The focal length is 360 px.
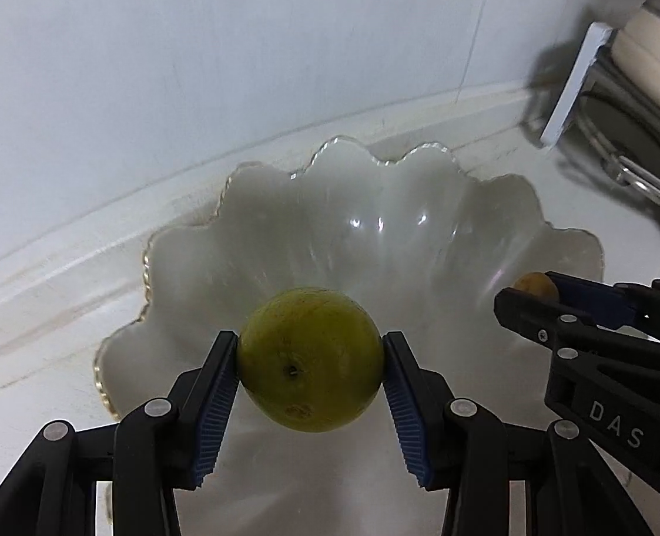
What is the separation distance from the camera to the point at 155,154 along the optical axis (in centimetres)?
18.0

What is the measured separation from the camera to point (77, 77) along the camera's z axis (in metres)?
0.119

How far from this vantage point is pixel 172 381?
0.153 meters

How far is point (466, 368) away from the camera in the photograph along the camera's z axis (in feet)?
0.669

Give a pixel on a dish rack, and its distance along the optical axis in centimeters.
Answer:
(575, 86), 27.1 centimeters

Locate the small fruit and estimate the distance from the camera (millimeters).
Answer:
[531,285], 153 millimeters

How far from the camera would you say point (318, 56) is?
0.630 feet

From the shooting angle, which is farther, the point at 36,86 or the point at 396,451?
the point at 396,451

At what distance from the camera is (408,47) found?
8.73 inches

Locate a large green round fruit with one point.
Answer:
(309, 357)

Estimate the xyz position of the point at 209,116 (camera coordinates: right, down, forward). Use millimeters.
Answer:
(-68, -85, 184)

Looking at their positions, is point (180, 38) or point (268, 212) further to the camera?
point (268, 212)

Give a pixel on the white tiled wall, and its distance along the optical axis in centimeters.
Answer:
[197, 53], 14.9 centimeters

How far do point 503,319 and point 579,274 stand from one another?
0.296 ft

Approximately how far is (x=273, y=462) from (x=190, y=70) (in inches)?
8.06

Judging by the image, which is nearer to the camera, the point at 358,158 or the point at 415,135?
the point at 358,158

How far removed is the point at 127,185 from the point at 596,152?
540 mm

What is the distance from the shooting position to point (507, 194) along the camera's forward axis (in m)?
0.214

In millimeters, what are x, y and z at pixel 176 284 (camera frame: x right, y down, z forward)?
(-75, 9, 166)

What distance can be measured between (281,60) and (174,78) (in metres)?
0.063

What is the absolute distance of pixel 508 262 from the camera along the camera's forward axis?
0.220m

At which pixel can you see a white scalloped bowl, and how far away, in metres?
(373, 225), 0.228 metres
